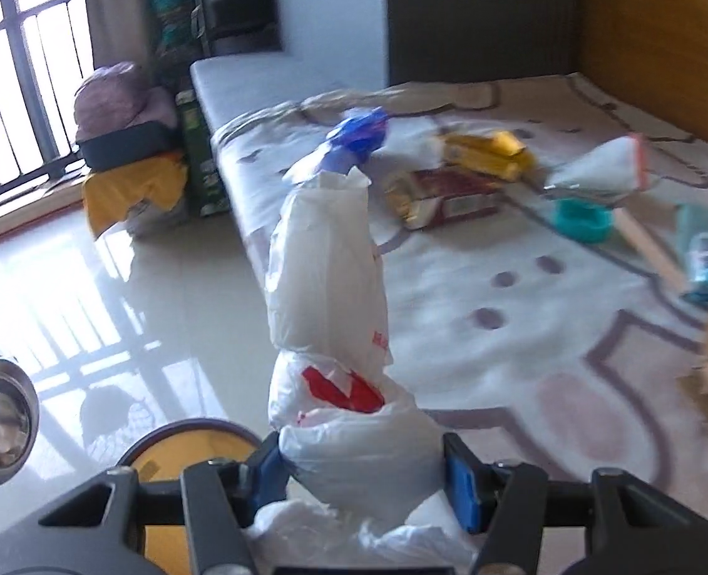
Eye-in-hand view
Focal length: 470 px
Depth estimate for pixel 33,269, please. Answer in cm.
About 143.5 centimetres

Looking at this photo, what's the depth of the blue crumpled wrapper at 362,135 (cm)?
About 41.8 centimetres

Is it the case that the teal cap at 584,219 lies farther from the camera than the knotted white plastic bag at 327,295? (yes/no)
Yes

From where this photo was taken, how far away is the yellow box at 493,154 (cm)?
About 42.1 centimetres

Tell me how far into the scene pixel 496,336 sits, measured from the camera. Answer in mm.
About 268 millimetres

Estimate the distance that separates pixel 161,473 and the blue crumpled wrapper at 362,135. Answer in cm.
About 51.3 centimetres

